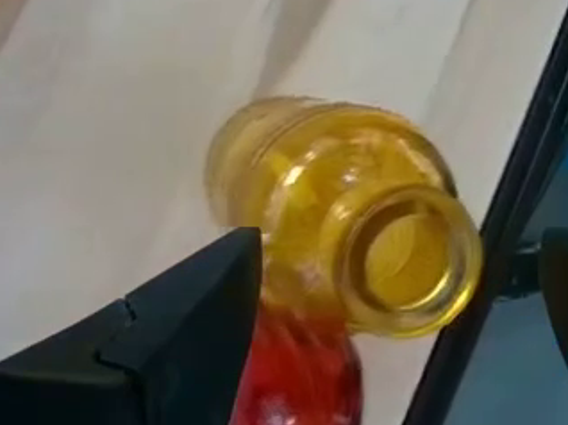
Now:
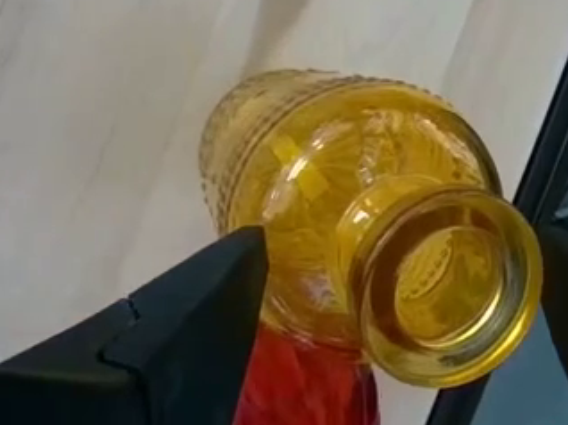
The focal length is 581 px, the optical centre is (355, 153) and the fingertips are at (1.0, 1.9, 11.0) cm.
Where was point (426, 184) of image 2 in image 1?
[391, 185]
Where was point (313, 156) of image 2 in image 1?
[306, 166]
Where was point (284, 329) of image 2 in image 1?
[282, 304]
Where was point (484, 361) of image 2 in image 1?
[441, 318]
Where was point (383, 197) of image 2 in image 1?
[359, 196]
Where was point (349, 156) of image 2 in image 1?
[335, 166]
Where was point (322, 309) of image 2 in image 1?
[313, 290]
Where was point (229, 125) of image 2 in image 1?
[236, 141]
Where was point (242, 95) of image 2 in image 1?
[245, 117]
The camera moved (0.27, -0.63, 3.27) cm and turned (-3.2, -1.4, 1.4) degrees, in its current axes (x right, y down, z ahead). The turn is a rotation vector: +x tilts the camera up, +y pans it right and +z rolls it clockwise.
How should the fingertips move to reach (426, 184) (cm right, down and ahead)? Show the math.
Same point in image 1: (391, 185)
Lens distortion: small
With the camera's turn undone = (391, 185) rotated by (3.2, 1.4, -1.4) degrees = (406, 151)
Parallax in y = 151 - 184 = -33 px
Pixels from centre = 151 - 153 = -2 px
Depth = (focal length * move down - pixels from centre * move ahead) / parallax = (581 * (-0.63) - (-2) * 3.27) / (-33) = (-366.03 - (-6.54)) / (-33) = -359.49 / (-33) = 10.9 cm
Right of the camera = (x - centre x) * depth / focal length = (426 - 355) * 10.9 / 581 = 1.3 cm
Down from the camera = (y - centre y) * depth / focal length = (184 - 153) * 10.9 / 581 = 0.6 cm
From the fingertips = (right, down, depth) - fingertips = (1.3, 0.6, 10.9) - (1.0, 1.9, 11.0) = (0.3, -1.3, -0.1) cm
Between the fingers? maybe
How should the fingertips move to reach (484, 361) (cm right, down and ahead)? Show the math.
Same point in image 1: (441, 318)
Lens distortion: small
With the camera's turn undone = (441, 318) rotated by (3.2, 1.4, -1.4) degrees = (458, 282)
Parallax in y = 282 - 361 = -79 px
Pixels from centre = 282 - 153 = 129 px
Depth = (focal length * move down - pixels from centre * move ahead) / parallax = (581 * (-0.63) - 129 * 3.27) / (-79) = (-366.03 - 421.83) / (-79) = -787.86 / (-79) = 10.0 cm
Right of the camera = (x - centre x) * depth / focal length = (484 - 355) * 10.0 / 581 = 2.2 cm
Down from the camera = (y - centre y) * depth / focal length = (361 - 153) * 10.0 / 581 = 3.6 cm
From the fingertips = (right, down, depth) - fingertips = (2.2, 3.6, 10.0) - (1.0, 1.9, 11.0) = (1.2, 1.7, -1.0) cm
Between the fingers? maybe
